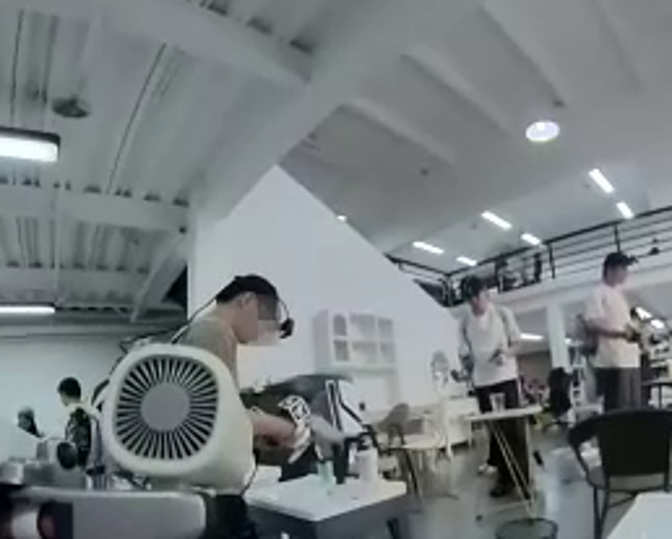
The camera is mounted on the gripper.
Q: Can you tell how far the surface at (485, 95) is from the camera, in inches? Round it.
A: 262in.
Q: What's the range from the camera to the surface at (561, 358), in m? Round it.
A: 5.96m.
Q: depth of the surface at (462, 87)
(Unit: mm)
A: 6396mm.
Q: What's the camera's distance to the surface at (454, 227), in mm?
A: 8947mm.
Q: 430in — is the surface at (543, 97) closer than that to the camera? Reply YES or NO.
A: YES.
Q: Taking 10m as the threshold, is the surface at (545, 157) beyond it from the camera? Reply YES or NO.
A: NO.
